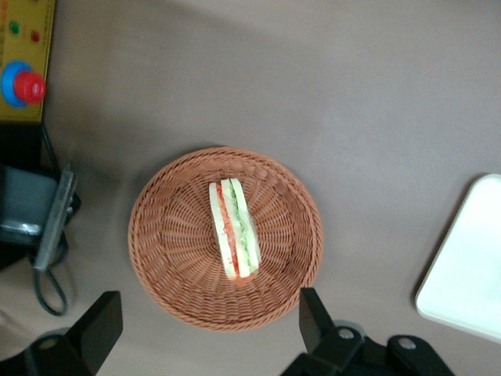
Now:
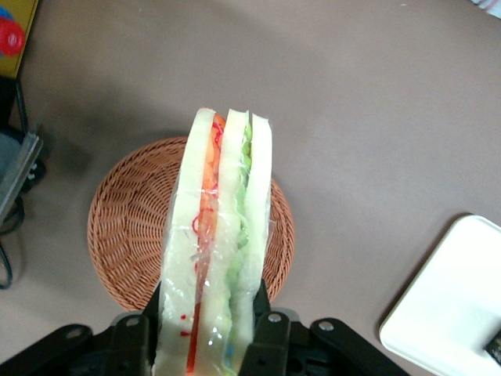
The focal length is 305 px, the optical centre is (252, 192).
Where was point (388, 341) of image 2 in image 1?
[425, 307]
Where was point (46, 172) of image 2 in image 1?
[81, 203]
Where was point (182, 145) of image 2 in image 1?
[203, 158]
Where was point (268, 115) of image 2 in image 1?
[277, 114]
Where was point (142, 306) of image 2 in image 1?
[191, 312]
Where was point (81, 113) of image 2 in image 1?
[103, 143]
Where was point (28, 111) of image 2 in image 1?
[56, 150]
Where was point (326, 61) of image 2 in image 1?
[323, 53]
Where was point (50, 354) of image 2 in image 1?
on the gripper
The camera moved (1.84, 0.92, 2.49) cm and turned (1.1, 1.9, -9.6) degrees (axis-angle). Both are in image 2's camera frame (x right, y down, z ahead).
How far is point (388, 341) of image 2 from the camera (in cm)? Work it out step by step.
Match in image 1: (425, 307)
Lens distortion: small
With the camera's turn undone = (425, 307) rotated by (-1.1, -1.9, 9.6) degrees = (392, 338)
Shift in x = 392 - 388 = 4 px, too small to triangulate
Estimated depth ~ 51.5 cm
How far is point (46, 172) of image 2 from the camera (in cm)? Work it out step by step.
Match in image 1: (81, 203)
Lens distortion: small
With the camera's turn undone = (81, 203) rotated by (-1.1, -1.9, 9.6) degrees = (68, 179)
Shift in x = 68 - 46 = 22 px
Pixels from centre = 68 - 252 = -184 px
Depth = (focal length * move right - pixels from centre * move ahead) / shift = (305 * 1.84 - (-184) * 2.49) / 22 = (561.2 - (-458.16)) / 22 = 1019.36 / 22 = 46.3 cm
